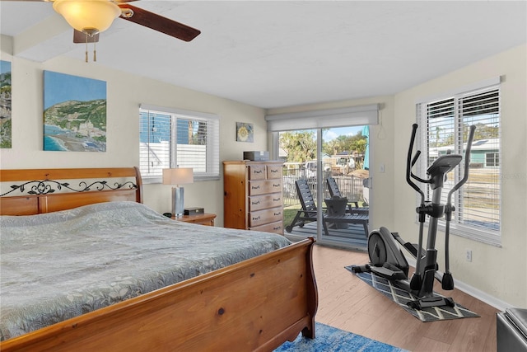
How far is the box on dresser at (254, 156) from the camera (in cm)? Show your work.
Edges: (243, 156), (269, 156)
Physical size ≈ 38.2 cm
Size in the image = 269 - 243 = 26 px
Focal length ≈ 360 px
Distance = focal length × physical size / size in the image = 360 × 38.2 / 26 = 528.9 cm
